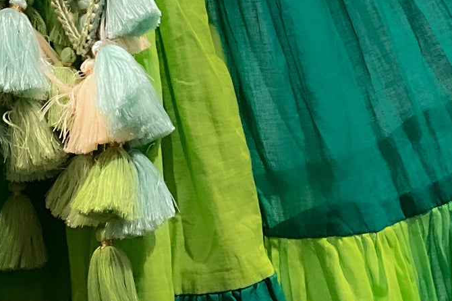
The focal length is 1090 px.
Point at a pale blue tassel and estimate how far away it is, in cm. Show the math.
Location: (127, 97)
Edges: (100, 45), (151, 141)
Size in pixels = sqrt((151 - 100)**2 + (141 - 45)**2) = 109 px
Actual size ~ 5.7 cm
Distance from the camera = focal length * actual size / size in pixels = 1090 * 5.7 / 109 = 57.0 cm
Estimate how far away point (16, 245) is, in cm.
61.4
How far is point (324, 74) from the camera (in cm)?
63.9
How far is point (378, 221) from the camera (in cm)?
63.2
